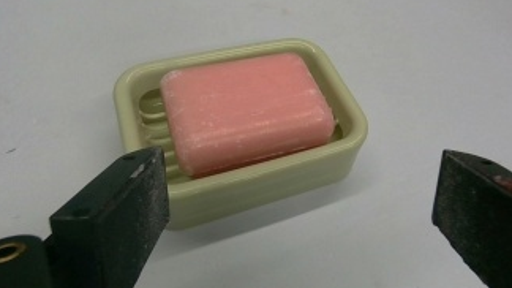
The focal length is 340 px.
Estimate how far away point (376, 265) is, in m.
0.174
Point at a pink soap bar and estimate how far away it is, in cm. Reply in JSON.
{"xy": [247, 113], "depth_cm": 16.0}
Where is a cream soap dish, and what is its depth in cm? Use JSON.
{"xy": [248, 184], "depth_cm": 16.0}
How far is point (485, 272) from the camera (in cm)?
8.0
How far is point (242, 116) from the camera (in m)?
0.158
